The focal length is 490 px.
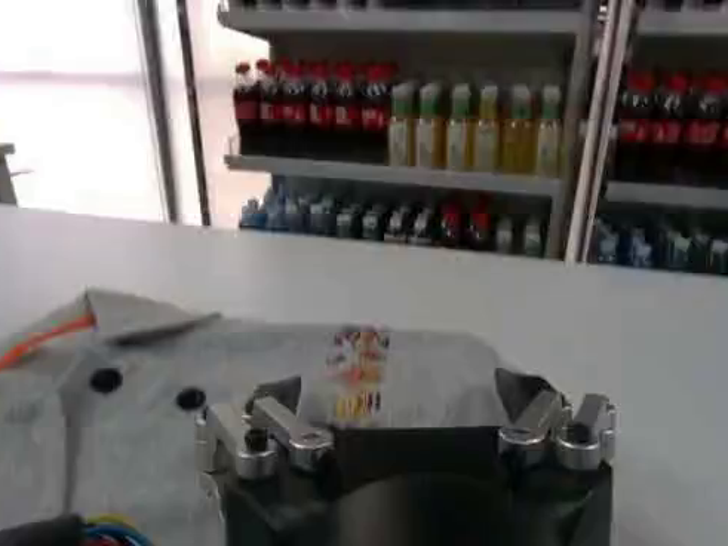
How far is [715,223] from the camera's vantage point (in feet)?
4.064

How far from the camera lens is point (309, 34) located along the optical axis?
1.493 meters

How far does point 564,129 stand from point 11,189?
1.295 m

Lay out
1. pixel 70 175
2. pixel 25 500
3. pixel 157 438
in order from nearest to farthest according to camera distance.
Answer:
pixel 25 500, pixel 157 438, pixel 70 175

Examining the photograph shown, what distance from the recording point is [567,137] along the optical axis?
1112 millimetres

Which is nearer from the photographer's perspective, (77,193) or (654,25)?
(654,25)

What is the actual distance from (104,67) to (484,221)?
1.780 meters

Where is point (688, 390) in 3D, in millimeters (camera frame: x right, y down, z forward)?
(195, 71, 282)

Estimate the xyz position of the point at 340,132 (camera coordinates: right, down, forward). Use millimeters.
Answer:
(-60, -364, 1292)

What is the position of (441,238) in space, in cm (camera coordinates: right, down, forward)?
(20.4, -9.1, 128.4)

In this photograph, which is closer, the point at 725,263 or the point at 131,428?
the point at 131,428

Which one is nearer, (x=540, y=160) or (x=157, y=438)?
(x=157, y=438)

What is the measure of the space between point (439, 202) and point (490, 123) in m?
0.308

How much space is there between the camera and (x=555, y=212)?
1175 millimetres

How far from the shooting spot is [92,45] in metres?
2.079

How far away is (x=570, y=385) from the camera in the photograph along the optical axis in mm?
288

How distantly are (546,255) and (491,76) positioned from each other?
1.886 feet

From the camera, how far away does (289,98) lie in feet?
4.239

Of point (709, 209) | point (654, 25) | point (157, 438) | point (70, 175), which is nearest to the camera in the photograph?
point (157, 438)

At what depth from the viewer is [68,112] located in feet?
7.314

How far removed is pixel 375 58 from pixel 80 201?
5.509ft

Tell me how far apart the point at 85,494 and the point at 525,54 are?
1.495 meters

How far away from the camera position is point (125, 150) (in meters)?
2.224
